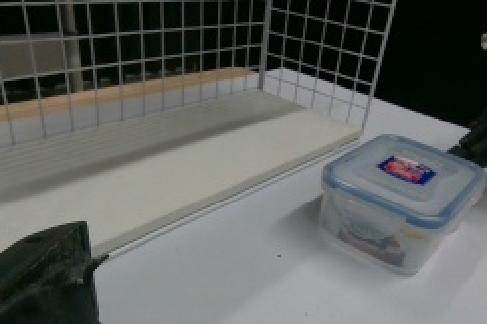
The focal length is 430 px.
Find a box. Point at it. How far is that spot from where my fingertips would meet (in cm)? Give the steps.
Where the fingertips would meet: pixel (302, 254), depth ~ 11.4 cm
Box: pixel (402, 190), depth ~ 28.9 cm
Ahead = object depth - fingertip depth = 28.9 - 11.4 = 17.5 cm
Right of the fingertips ~ 8.3 cm
Down from the fingertips ~ -3.1 cm
Total distance = sqrt(ahead**2 + right**2 + down**2) = sqrt(17.5**2 + 8.3**2 + (-3.1)**2) = 19.6 cm
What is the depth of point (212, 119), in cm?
45.1
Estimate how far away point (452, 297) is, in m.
0.285
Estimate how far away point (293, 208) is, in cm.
35.3
